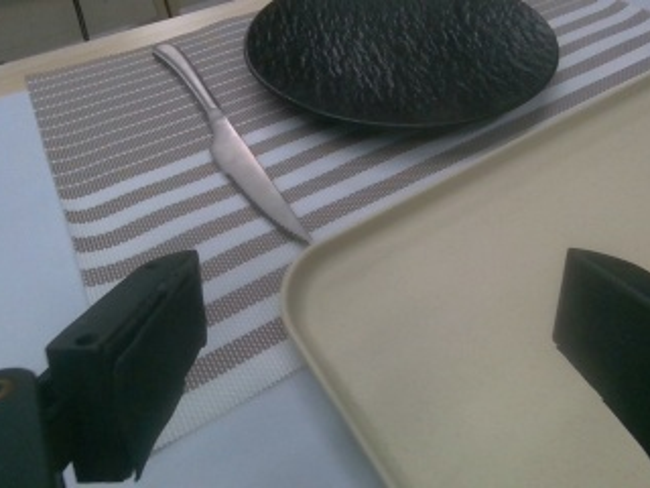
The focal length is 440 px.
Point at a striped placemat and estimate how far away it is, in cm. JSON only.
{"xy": [153, 204], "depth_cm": 23.4}
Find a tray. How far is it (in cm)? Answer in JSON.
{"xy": [421, 295], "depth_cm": 19.5}
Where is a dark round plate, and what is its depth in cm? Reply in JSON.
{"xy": [386, 64], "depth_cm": 30.0}
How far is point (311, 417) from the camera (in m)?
0.166
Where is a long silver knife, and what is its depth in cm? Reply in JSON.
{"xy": [234, 157], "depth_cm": 25.2}
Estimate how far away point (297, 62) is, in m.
0.296
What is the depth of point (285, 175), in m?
0.247
